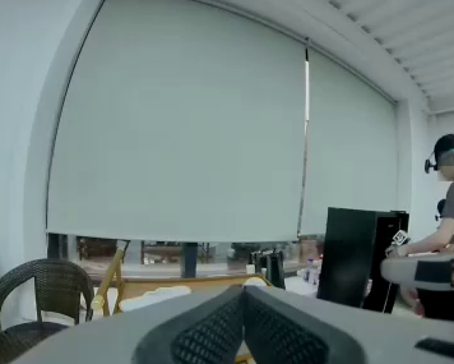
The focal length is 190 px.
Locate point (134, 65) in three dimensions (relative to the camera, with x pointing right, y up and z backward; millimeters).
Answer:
(-599, 748, -1090)

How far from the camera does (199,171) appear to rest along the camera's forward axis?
1214 millimetres

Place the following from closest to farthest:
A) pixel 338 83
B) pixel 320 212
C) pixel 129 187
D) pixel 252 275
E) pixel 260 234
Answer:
pixel 252 275 < pixel 129 187 < pixel 260 234 < pixel 320 212 < pixel 338 83

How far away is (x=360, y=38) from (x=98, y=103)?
247.2 cm

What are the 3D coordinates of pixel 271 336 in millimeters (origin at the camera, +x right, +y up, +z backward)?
(21, -77, -78)

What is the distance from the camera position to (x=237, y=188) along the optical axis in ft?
4.247

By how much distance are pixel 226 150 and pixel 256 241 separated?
0.688m

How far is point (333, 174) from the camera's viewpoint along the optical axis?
161.5cm

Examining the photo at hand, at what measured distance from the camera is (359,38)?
5.017 feet

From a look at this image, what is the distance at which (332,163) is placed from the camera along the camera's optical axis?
1.613 meters

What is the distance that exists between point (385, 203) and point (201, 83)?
2.461 metres

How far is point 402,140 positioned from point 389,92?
0.718 metres

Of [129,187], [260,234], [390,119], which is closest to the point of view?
[129,187]

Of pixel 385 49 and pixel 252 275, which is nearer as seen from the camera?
pixel 252 275

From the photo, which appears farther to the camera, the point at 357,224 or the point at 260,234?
the point at 260,234

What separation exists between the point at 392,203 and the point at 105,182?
3069 millimetres

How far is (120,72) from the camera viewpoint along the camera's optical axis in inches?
41.78

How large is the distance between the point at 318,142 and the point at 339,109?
52.9 centimetres

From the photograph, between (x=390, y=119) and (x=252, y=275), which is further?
(x=390, y=119)

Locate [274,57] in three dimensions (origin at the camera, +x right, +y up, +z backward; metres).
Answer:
(0.386, 1.046, -1.443)

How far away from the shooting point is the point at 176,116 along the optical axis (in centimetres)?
117.5

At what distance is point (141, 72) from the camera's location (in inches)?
43.54

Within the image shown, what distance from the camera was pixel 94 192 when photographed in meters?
1.005
